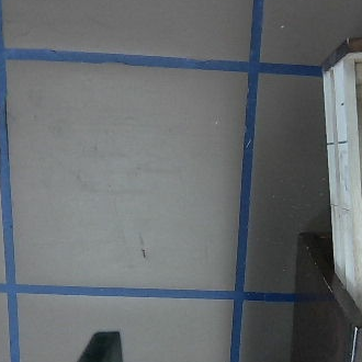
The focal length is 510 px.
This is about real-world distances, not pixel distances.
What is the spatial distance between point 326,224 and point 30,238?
304 mm

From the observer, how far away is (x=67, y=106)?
0.514 meters

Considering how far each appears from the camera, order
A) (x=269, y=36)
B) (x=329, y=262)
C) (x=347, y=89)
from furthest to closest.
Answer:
1. (x=269, y=36)
2. (x=329, y=262)
3. (x=347, y=89)

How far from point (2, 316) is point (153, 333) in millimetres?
159

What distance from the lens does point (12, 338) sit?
22.20 inches

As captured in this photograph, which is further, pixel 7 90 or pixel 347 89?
pixel 7 90

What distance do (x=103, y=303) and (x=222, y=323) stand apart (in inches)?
5.03

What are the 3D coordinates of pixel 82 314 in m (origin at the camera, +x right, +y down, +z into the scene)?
(-0.104, 0.142, 0.553)

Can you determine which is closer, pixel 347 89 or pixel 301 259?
pixel 347 89

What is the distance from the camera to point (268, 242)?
1.726 ft

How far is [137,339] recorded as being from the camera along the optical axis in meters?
0.555

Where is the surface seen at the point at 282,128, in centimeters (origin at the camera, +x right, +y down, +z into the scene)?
(10.0, -5.2, 50.4)

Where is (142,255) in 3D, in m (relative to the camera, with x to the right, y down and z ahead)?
(-0.039, 0.077, 0.537)

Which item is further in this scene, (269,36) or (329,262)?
(269,36)

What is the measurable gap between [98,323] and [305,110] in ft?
1.020

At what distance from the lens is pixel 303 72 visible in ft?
1.618

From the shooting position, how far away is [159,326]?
1.807 ft

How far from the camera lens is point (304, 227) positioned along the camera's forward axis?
52.1 centimetres

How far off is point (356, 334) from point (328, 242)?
0.591 feet

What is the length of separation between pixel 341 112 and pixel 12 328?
1.353ft

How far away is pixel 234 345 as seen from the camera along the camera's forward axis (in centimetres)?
55.0

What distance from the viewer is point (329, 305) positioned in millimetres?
377

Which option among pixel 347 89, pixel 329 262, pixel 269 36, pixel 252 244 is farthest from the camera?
pixel 252 244
